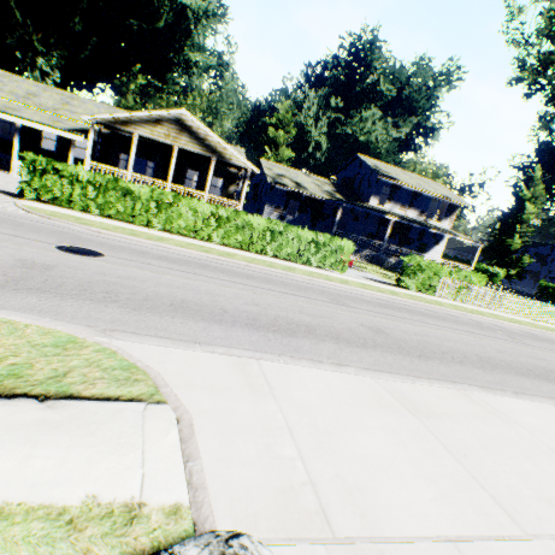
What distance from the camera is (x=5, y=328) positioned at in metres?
4.78

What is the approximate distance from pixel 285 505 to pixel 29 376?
284 cm

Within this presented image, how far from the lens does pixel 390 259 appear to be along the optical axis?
3471 centimetres

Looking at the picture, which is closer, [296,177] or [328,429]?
[328,429]

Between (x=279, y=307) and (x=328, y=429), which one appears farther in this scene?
(x=279, y=307)

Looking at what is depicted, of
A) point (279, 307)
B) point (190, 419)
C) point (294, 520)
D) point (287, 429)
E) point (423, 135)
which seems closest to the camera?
point (294, 520)

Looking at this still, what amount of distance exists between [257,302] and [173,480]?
6.74m

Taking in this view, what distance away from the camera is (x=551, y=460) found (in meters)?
5.19

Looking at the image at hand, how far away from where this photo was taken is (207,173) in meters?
31.6

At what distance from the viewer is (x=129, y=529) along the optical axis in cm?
249

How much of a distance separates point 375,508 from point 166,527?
1.88 metres

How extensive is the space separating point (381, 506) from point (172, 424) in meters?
2.12

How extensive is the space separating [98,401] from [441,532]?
3449 millimetres

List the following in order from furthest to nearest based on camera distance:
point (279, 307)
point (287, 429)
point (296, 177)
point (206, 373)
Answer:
point (296, 177), point (279, 307), point (206, 373), point (287, 429)

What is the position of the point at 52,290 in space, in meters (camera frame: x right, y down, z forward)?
(-3.87, 0.25, 6.72)

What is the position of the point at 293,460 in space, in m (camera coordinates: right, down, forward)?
(0.16, 1.83, 3.73)

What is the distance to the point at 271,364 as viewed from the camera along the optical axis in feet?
19.6

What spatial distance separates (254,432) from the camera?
401 cm

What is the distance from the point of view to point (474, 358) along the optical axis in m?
10.1

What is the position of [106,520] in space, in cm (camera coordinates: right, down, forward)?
(-114, 163, 251)

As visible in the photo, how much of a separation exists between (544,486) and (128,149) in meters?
30.5

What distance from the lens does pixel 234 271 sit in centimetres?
1315

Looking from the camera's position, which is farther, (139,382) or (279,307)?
(279,307)
